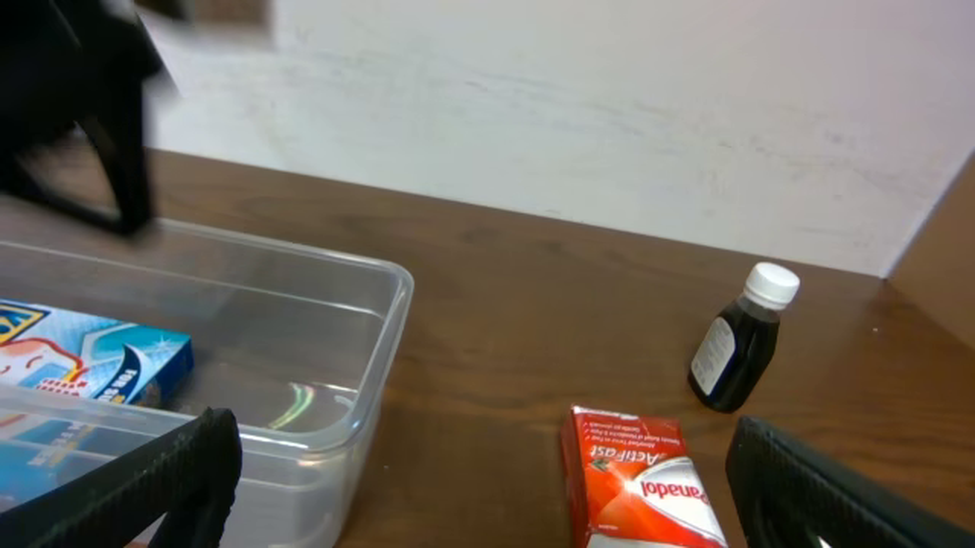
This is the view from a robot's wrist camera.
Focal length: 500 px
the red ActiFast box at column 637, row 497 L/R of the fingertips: right
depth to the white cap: 32.6 centimetres
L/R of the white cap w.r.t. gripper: right
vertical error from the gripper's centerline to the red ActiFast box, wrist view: down by 13.5 centimetres
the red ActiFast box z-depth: 24.8 centimetres
